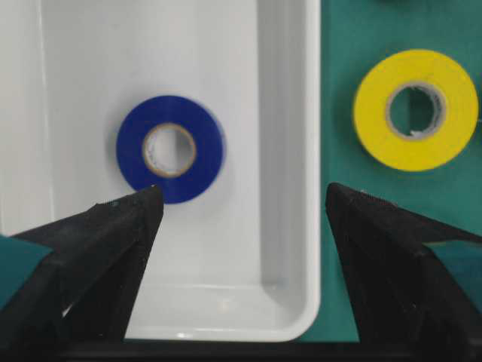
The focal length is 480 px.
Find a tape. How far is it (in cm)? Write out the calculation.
Position in the image: (429, 71)
Opposite edges: (416, 50), (416, 170)
Apparent span = 170 - 50 = 120 px
Physical span ≈ 7.6 cm
Depth = focal length · physical span / apparent span = 480 · 7.6 / 120 = 30.4 cm
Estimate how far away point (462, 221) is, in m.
0.326
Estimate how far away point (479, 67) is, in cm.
31.9
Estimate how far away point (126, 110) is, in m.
0.345
